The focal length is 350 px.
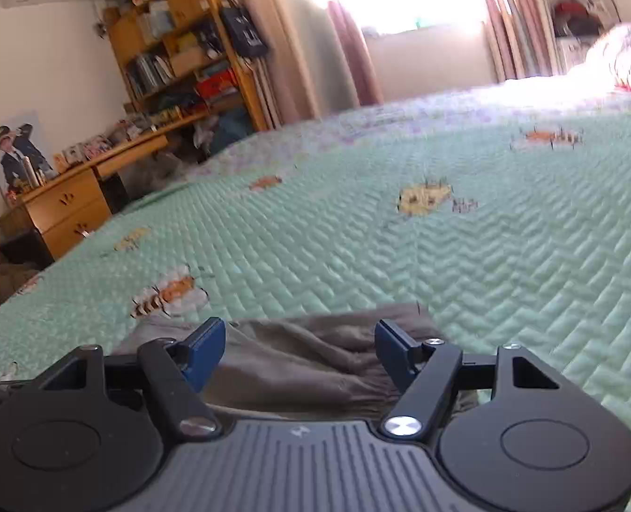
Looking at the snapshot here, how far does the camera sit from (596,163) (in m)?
0.35

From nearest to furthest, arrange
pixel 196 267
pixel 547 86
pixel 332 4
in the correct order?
1. pixel 196 267
2. pixel 547 86
3. pixel 332 4

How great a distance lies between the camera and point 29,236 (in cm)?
101.0

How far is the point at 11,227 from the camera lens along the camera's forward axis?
1226 mm

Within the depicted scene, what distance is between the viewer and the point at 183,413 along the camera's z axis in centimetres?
6.1

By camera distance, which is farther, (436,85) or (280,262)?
(436,85)

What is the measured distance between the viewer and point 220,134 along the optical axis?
220.0 centimetres

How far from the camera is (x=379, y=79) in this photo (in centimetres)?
207.4

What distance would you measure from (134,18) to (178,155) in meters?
1.15

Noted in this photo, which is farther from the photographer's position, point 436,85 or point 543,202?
point 436,85

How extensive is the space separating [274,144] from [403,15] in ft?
5.91

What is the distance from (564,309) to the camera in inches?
7.70

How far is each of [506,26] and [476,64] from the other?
350 mm

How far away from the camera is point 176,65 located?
200.9 centimetres

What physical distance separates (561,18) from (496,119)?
1.60m

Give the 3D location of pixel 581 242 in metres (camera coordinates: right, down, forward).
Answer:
(0.235, -0.009, 0.243)

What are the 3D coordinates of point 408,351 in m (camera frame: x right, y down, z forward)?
(0.027, 0.027, 0.096)

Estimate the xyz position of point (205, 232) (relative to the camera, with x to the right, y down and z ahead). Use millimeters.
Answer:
(-181, -38, 554)

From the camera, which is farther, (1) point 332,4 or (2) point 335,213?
(1) point 332,4

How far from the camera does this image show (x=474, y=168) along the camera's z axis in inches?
18.03

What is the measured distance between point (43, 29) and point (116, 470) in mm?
2711

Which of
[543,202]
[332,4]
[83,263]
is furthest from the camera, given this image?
[332,4]

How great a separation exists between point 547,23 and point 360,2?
4.375ft
